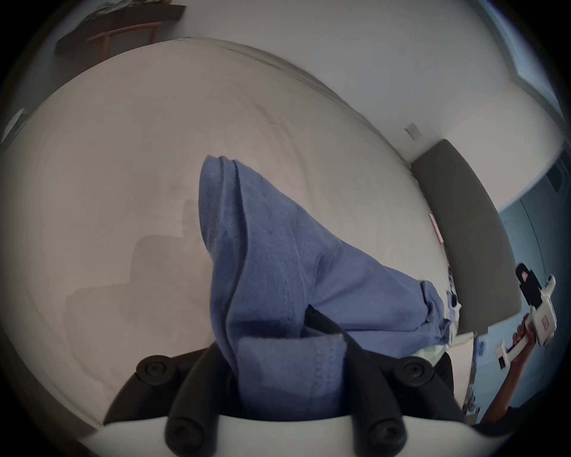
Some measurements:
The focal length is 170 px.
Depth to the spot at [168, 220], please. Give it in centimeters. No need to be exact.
Approx. 13 cm

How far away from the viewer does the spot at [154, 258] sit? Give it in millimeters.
Approx. 113 mm

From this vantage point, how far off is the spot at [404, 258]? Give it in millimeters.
Approx. 350 mm

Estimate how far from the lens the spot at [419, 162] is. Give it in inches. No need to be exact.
Approx. 46 in

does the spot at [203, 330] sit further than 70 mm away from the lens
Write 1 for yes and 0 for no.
1

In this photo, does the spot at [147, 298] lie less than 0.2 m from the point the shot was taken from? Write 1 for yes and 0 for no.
1

